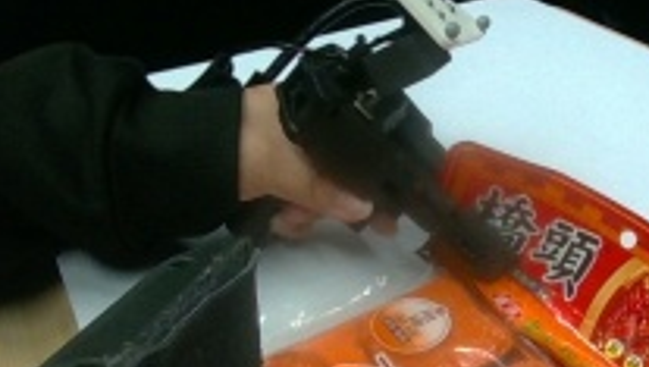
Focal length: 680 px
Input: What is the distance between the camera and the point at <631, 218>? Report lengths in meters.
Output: Roughly 0.292 m from the viewpoint.
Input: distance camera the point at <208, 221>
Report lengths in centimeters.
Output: 36.6 cm or so.
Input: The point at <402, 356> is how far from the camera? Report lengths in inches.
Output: That's 11.6 in.
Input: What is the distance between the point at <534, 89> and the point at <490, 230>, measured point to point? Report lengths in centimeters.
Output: approx 24.2 cm
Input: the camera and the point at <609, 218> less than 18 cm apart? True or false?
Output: false
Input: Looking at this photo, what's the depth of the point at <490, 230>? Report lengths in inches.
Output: I'd estimate 12.9 in.
